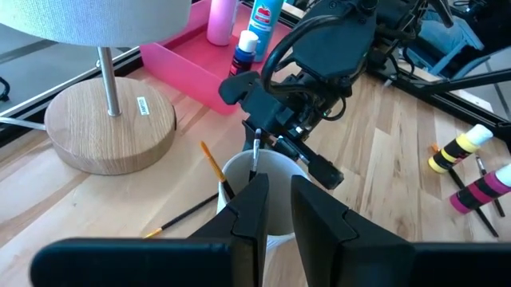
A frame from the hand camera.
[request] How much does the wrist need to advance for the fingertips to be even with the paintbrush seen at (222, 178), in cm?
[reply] Around 7.9cm to go.
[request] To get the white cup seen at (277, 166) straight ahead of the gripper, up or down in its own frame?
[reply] Go down.
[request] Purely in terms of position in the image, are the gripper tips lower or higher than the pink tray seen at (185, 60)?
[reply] The gripper tips are lower in the image.
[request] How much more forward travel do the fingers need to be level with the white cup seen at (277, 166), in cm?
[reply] About 12.7cm along the axis.
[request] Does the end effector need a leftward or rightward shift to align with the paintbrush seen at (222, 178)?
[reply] Going by the photo, left.
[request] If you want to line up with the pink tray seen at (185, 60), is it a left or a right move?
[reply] Left, I think.
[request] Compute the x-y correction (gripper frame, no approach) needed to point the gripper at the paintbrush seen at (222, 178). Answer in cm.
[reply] It's 3.7cm to the left and 3.5cm down.
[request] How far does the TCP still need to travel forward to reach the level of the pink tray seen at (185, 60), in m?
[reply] About 0.292m, forward only.
